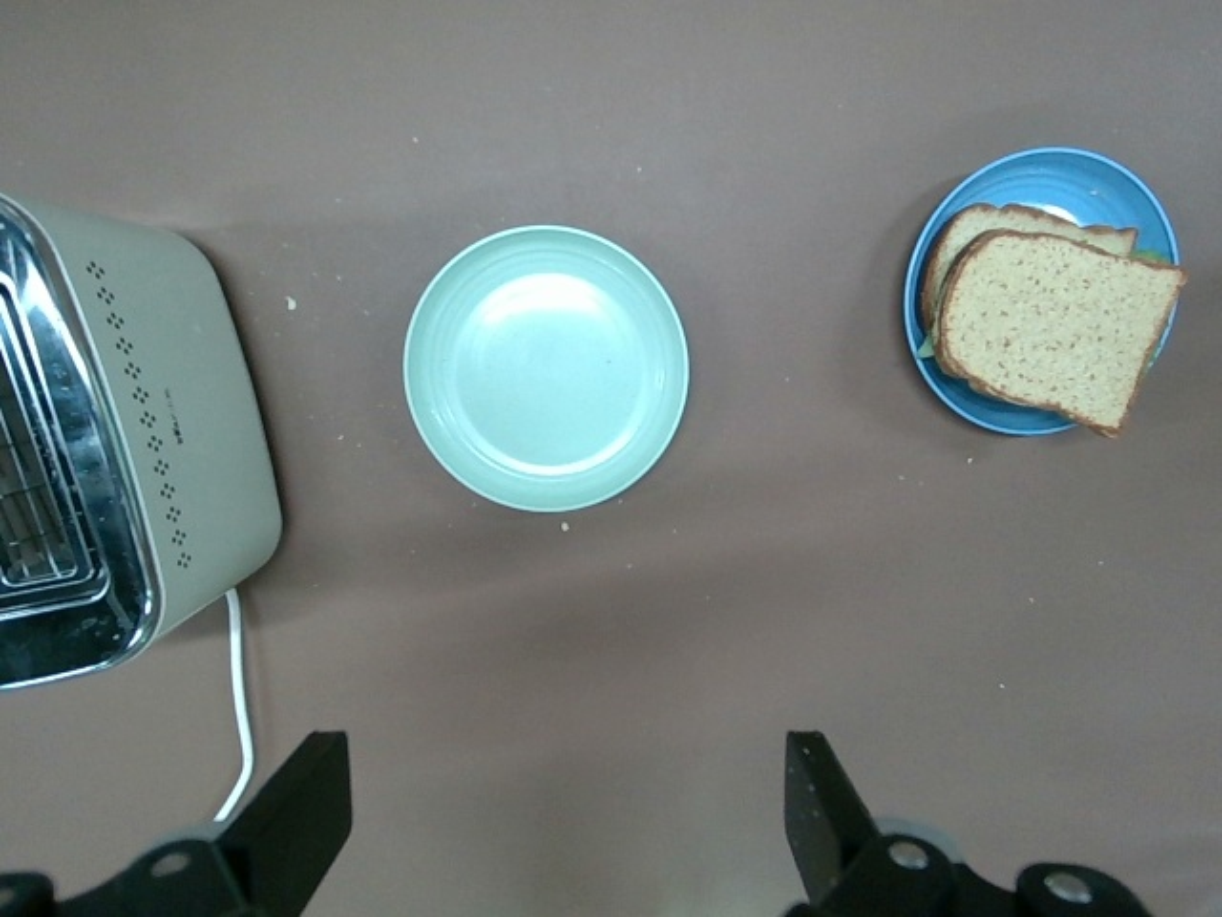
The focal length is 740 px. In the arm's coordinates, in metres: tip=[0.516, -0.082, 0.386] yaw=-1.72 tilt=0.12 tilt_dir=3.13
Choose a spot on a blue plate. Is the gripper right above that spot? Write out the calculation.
Blue plate: pixel (545, 354)
Going straight down, the gripper lands at: (593, 442)
Error right in the image ≈ -0.033 m
Error up in the image ≈ 0.065 m
Image right, in the arm's axes = (cos(yaw), sin(yaw)) = (cos(-1.72), sin(-1.72)) = (-0.149, -0.989)
Image up, in the arm's axes = (-sin(yaw), cos(yaw)) = (0.989, -0.149)
Move = error right × image right + error up × image up = -0.033 × (-0.149, -0.989) + 0.065 × (0.989, -0.149) = (0.069, 0.023) m
Goal = tip + move = (0.516, -0.082) + (0.069, 0.023) = (0.585, -0.059) m
Length of the move = √(0.069² + 0.023²) = 0.073 m
Lined up (within 0.02 m)? 0.073 ≥ 0.02, so no
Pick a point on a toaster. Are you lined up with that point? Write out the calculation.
Toaster: pixel (138, 486)
Going straight down, the gripper lands at: (593, 442)
Error right in the image ≈ -0.230 m
Error up in the image ≈ 0.013 m, ignoring height (the point only appears below the landing spot because of the viewpoint)
Image right, in the arm's axes = (cos(yaw), sin(yaw)) = (cos(-1.72), sin(-1.72)) = (-0.149, -0.989)
Image up, in the arm's axes = (-sin(yaw), cos(yaw)) = (0.989, -0.149)
Move = error right × image right + error up × image up = -0.230 × (-0.149, -0.989) + 0.013 × (0.989, -0.149) = (0.047, 0.226) m
Goal = tip + move = (0.516, -0.082) + (0.047, 0.226) = (0.563, 0.144) m
Length of the move = √(0.047² + 0.226²) = 0.231 m
Lined up (within 0.02 m)? 0.231 ≥ 0.02, so no
